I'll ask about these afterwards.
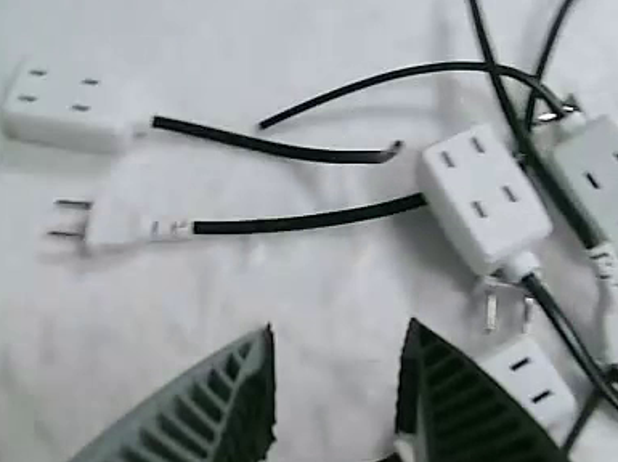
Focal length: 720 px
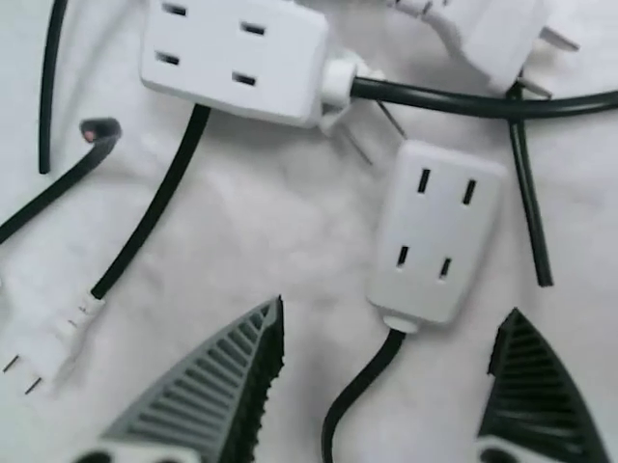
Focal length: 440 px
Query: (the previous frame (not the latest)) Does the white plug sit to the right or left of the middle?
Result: Left
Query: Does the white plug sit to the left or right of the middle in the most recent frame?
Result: Right
